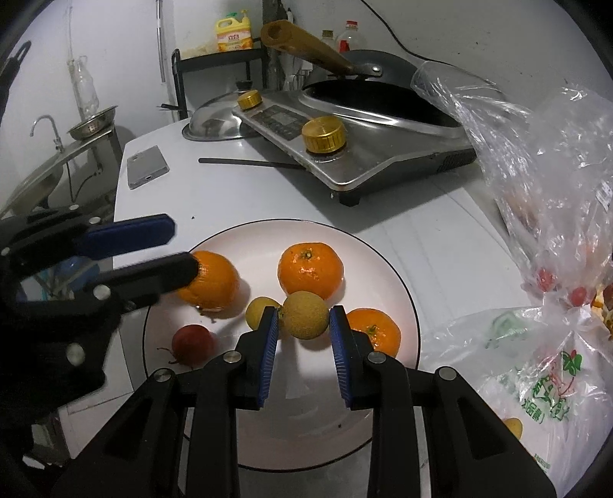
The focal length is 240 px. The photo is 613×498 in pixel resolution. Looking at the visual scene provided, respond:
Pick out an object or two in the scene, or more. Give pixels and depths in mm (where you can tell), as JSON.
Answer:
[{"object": "mandarin", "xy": [310, 270], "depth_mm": 143}, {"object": "cooker", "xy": [368, 153], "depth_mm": 187}, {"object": "small red fruit", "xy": [192, 344], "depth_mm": 123}, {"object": "small yellow fruit", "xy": [258, 311]}, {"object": "small brownish-yellow round fruit", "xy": [305, 315], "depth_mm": 113}, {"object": "white plate", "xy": [399, 284], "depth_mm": 151}]

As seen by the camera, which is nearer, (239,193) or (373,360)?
(373,360)

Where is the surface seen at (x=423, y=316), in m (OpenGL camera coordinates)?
(0.096, -0.053, -0.166)

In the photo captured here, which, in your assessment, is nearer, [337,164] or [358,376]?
[358,376]

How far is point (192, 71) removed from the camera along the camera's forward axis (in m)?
0.625

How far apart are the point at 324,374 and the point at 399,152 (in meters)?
0.190

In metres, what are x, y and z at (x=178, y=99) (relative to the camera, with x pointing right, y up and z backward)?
(-0.483, 0.585, -0.682)

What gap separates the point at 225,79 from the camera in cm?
85.8

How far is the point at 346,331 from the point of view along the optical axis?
9.6 centimetres

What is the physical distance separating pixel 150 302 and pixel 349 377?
8.3 centimetres

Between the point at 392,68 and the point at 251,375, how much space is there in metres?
0.447

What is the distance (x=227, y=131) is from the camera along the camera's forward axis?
0.454 m

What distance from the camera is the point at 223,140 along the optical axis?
41.0 cm

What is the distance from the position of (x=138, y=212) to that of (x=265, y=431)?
0.983 feet

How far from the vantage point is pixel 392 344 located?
0.373 feet

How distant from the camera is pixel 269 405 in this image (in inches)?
4.68

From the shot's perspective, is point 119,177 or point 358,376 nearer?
point 358,376

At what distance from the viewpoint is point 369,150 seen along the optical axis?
190mm
